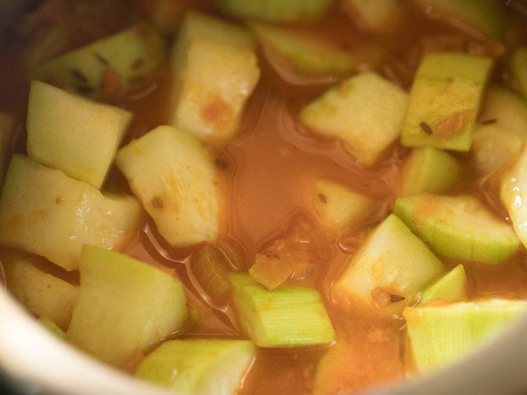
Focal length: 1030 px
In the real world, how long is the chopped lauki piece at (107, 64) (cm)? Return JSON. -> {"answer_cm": 3.2}
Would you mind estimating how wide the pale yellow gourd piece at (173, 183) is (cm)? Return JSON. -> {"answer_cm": 1.8}
